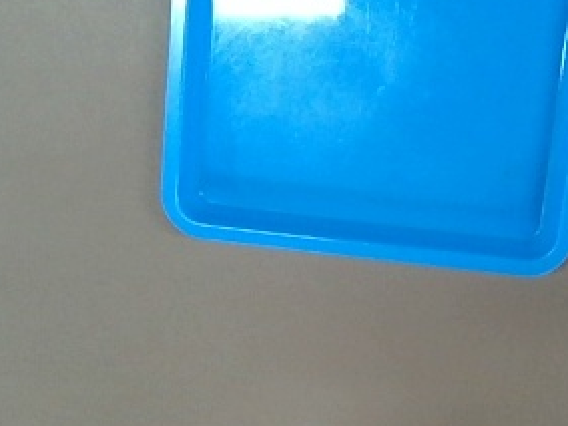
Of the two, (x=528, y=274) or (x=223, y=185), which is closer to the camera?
(x=528, y=274)

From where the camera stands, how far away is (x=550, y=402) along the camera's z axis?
65.2 cm

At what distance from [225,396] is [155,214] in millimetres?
172

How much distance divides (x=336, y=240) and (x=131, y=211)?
0.587ft

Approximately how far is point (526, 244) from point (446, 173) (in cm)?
8.8

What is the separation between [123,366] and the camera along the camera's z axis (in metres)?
0.713

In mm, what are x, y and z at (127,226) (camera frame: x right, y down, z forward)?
(-129, 11, 687)

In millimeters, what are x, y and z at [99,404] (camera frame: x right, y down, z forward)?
(-160, 170, 724)

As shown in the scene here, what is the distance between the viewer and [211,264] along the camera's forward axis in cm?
68.0

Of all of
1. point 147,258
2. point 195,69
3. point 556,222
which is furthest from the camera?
point 147,258

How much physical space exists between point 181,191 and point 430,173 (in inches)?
7.95

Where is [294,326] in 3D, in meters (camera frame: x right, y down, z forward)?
(0.010, 0.097, 0.678)

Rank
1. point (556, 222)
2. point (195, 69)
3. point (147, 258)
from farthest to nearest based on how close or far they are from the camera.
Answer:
1. point (147, 258)
2. point (195, 69)
3. point (556, 222)

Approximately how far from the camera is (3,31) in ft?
2.207

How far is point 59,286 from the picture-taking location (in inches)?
27.88

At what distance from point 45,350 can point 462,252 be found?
1.234 ft

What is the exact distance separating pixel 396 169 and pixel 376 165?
1.7 centimetres

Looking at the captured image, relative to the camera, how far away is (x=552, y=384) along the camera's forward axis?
2.128 ft

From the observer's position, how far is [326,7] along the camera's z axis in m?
0.621

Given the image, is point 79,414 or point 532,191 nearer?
point 532,191

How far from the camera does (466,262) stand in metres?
0.613

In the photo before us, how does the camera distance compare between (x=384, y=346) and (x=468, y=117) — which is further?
(x=384, y=346)

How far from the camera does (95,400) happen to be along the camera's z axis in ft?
2.375
